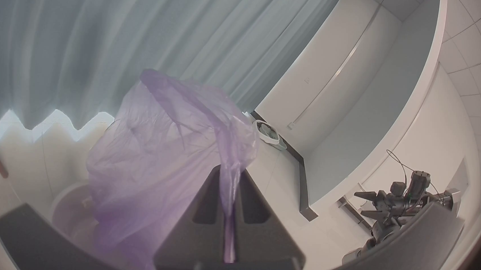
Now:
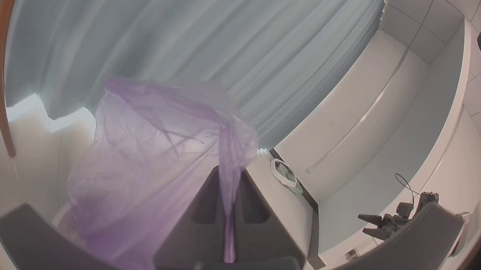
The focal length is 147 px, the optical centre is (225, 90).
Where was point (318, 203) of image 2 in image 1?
[303, 156]
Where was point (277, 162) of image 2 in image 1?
[258, 123]
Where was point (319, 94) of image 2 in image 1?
[291, 53]
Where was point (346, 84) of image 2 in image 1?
[318, 41]
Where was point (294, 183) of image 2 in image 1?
[277, 141]
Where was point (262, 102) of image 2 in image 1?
[232, 67]
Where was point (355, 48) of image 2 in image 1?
[324, 4]
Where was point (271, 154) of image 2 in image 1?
[253, 116]
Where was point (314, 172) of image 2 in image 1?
[296, 128]
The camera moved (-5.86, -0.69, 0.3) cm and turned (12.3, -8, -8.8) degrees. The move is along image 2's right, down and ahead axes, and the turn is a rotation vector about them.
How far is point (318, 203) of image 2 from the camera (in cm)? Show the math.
Match in image 1: (303, 156)
Lens distortion: too large to triangulate
Depth ≈ 140.3 cm
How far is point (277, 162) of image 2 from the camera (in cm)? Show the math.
Match in image 1: (258, 123)
Lens distortion: too large to triangulate
Depth ≈ 172.9 cm
